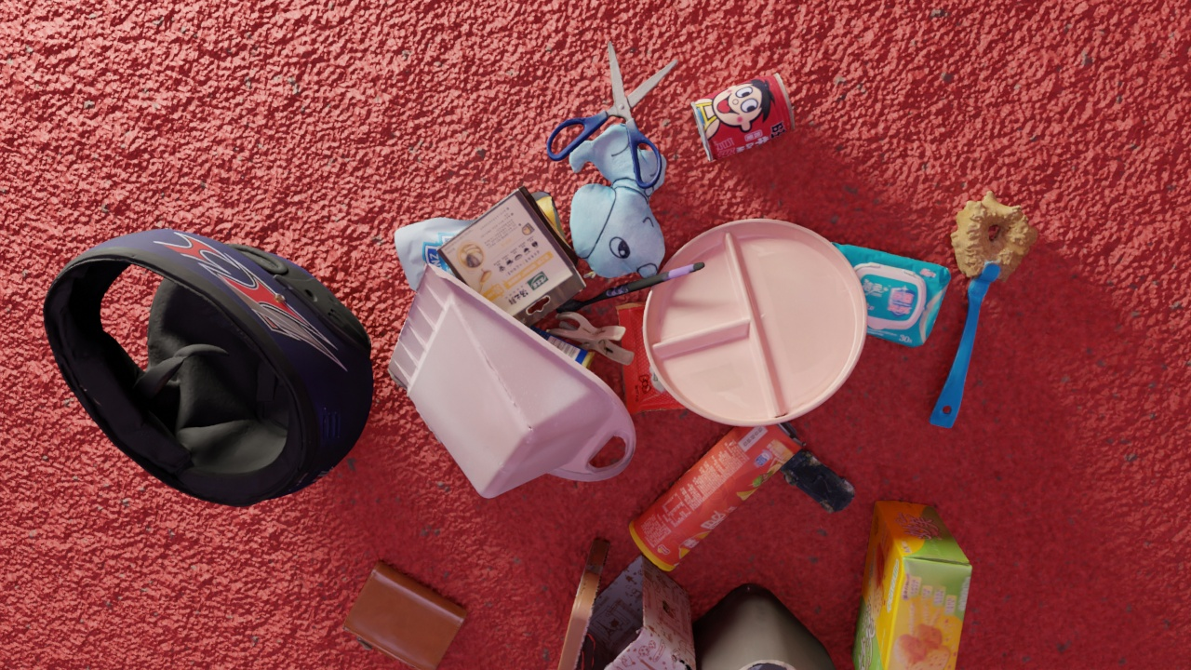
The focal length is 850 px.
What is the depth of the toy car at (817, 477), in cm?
97.1
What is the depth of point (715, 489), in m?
0.930
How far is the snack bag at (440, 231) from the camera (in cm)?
96.5
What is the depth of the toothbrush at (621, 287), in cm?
93.4
